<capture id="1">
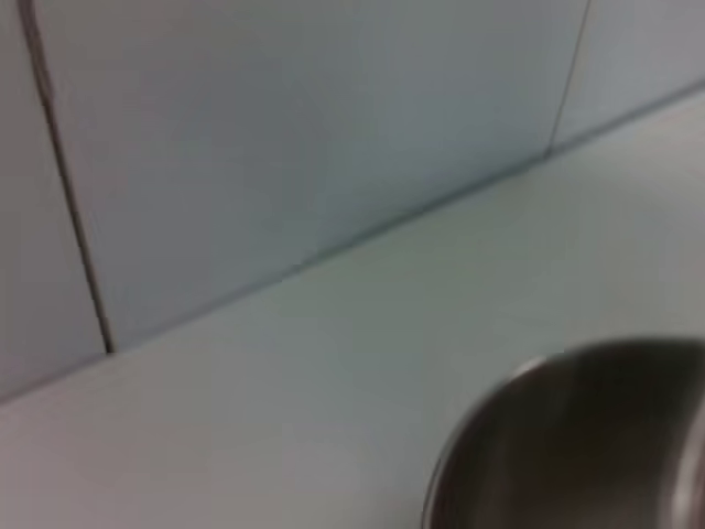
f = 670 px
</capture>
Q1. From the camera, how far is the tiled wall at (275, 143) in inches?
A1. 18.0 inches

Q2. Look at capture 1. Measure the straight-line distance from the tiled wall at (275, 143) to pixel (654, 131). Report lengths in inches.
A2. 17.2 inches

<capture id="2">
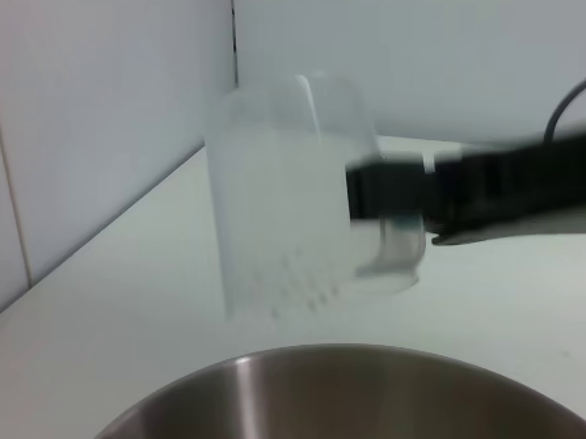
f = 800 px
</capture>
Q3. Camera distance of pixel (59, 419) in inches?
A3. 18.0 inches

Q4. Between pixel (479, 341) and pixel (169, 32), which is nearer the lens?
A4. pixel (479, 341)

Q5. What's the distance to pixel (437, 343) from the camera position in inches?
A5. 20.3 inches

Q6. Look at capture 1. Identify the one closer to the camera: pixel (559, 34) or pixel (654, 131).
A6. pixel (559, 34)

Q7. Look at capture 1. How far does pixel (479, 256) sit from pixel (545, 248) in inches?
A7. 2.6 inches

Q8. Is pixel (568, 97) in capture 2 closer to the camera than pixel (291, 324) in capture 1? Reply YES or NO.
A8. NO

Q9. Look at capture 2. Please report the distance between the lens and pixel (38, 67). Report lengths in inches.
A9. 22.5 inches

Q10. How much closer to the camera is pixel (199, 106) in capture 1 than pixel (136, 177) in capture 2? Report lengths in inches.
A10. 12.6 inches

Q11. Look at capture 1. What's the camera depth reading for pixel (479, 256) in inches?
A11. 23.7 inches

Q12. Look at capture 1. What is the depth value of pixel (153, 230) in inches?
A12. 17.4 inches

